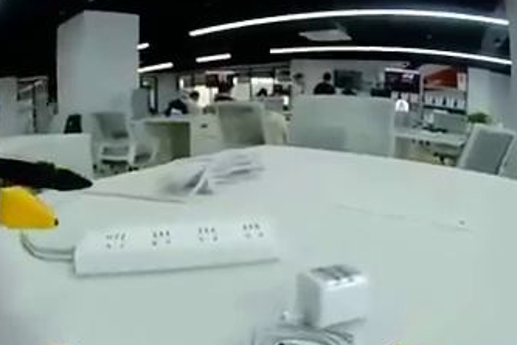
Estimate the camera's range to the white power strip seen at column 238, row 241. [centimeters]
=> 32.3
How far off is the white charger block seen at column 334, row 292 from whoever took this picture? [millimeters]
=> 209
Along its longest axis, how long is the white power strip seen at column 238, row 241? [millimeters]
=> 204
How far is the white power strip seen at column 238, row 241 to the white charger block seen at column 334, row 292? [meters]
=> 0.132
